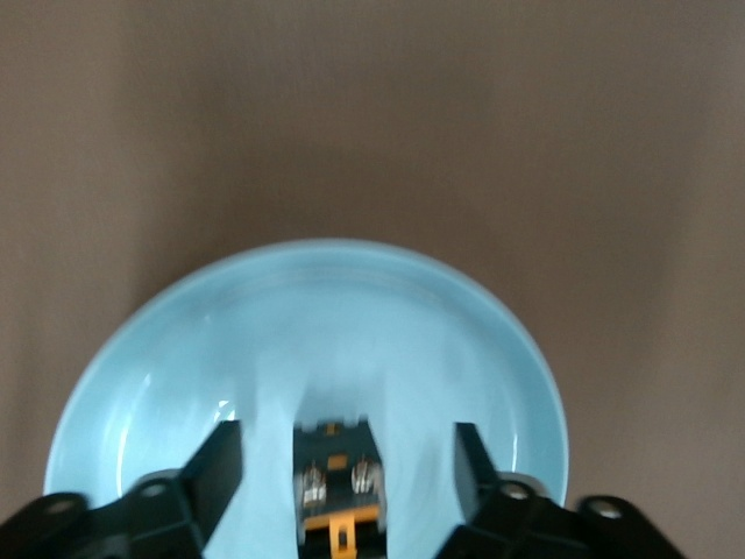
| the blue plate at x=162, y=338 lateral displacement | 6.2 centimetres left |
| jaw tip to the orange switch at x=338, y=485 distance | 1.9 centimetres |
